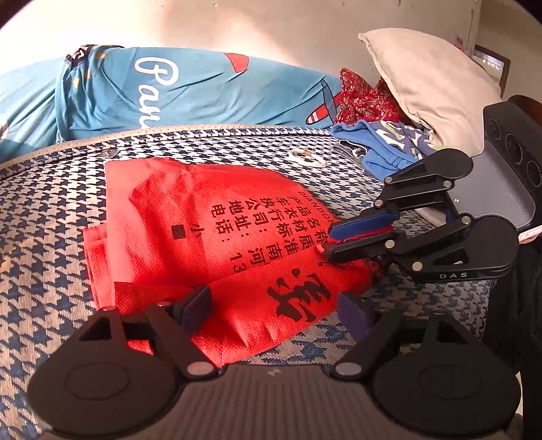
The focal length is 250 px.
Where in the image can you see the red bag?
(190, 220)

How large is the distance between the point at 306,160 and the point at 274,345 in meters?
0.32

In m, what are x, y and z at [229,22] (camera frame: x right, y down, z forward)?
(-0.094, -0.451, 0.385)

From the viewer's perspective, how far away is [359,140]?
434mm

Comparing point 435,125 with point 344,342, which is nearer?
point 344,342

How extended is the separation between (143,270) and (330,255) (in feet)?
0.43

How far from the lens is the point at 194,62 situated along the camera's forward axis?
0.35m

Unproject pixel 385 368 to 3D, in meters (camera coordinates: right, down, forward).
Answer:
(0.029, 0.034, 0.053)

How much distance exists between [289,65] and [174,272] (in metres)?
0.54

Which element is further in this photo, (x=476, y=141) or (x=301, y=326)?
(x=476, y=141)

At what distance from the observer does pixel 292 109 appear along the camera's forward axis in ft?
1.73

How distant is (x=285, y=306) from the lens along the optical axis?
0.490ft

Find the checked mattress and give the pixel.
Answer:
(50, 237)

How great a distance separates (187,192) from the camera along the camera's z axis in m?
0.19

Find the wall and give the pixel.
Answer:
(236, 26)

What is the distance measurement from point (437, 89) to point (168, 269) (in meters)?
0.52

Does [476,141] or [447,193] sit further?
[476,141]

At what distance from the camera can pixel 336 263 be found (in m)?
0.19

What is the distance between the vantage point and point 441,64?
342mm

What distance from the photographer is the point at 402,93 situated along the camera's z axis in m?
0.39
